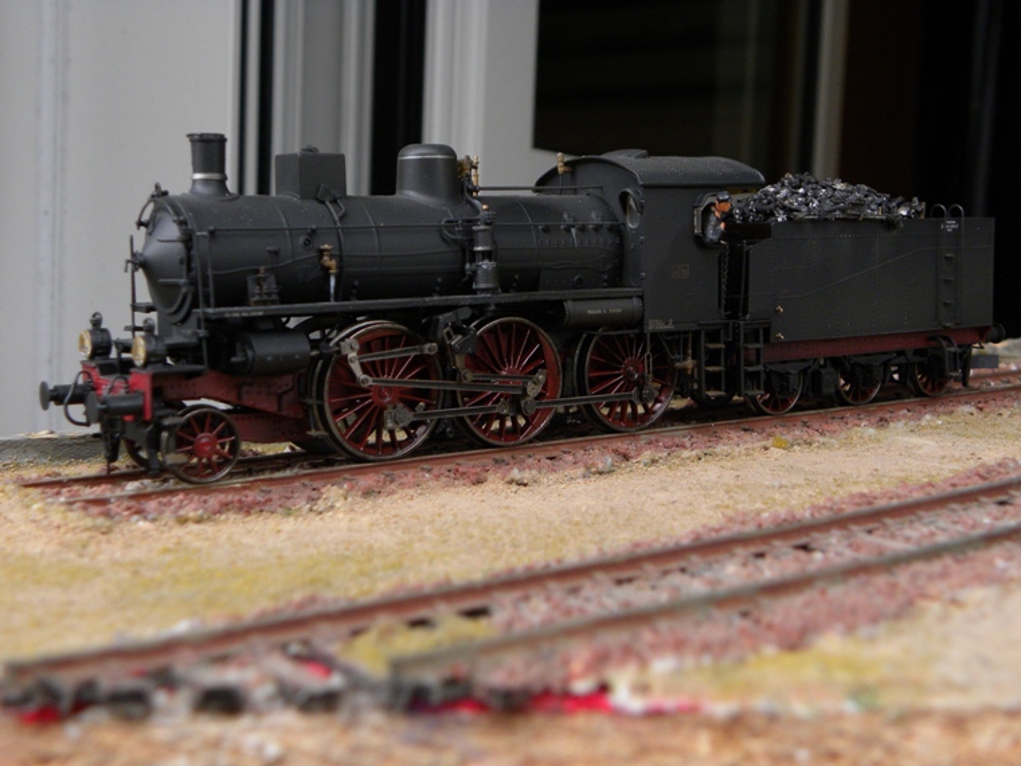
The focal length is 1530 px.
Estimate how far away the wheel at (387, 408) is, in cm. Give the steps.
Endpoints: (378, 321), (378, 460)
True size ≈ 2.2 cm
Apparent size = 460 − 321 = 139 px
Depth = focal length × true size / apparent size = 1530 × 2.2 / 139 = 24.2 cm
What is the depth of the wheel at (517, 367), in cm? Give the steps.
Endpoints: (508, 317), (508, 446)
True size ≈ 2.1 cm
Apparent size = 446 − 317 = 129 px
Depth = focal length × true size / apparent size = 1530 × 2.1 / 129 = 24.9 cm
